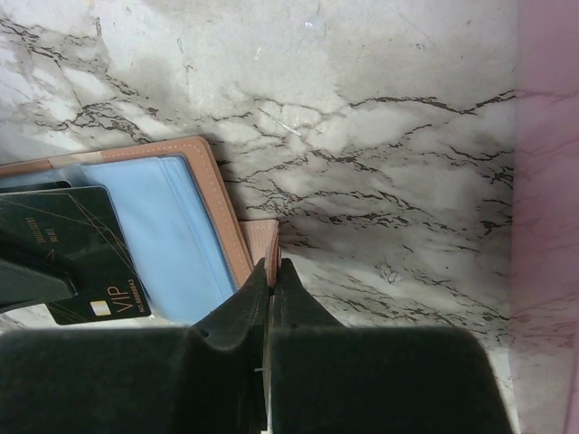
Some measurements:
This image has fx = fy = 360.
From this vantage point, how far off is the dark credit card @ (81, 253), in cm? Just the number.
18.0
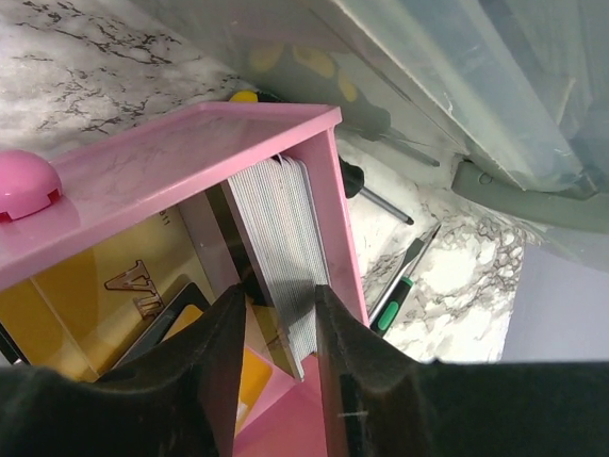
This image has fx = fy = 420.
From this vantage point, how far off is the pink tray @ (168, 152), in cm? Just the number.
11.3
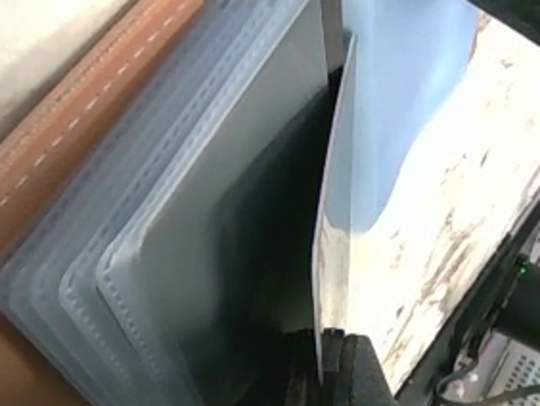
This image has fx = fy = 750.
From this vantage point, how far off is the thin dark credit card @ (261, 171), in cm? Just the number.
11.0
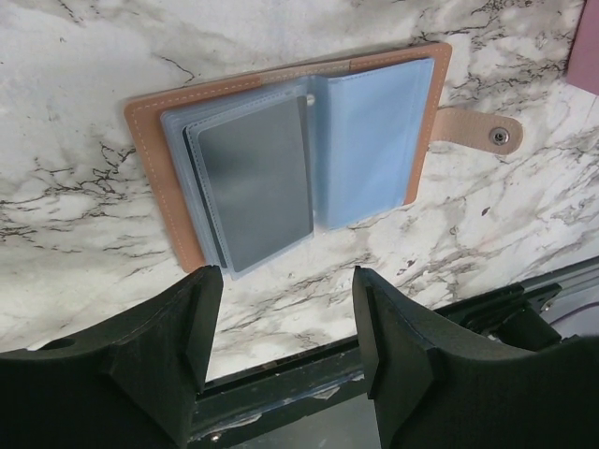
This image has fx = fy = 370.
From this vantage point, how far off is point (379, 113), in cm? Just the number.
18.7
